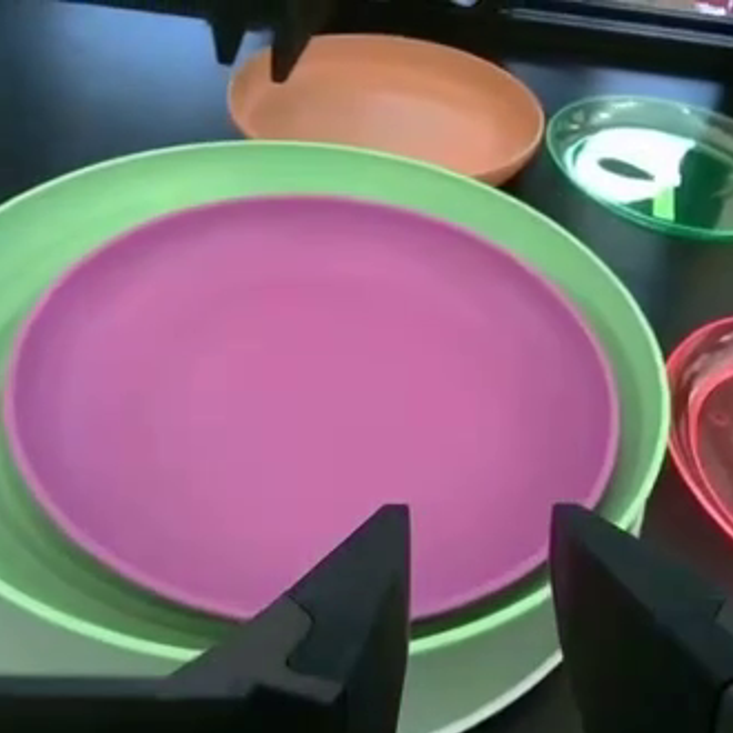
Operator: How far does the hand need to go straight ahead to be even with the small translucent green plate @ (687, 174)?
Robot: 363 mm
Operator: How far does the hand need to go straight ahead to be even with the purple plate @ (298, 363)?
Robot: 173 mm
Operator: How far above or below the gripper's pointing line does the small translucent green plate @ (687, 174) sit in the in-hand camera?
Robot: 40 mm up
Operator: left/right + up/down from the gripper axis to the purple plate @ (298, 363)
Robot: 54 mm left, 24 mm down
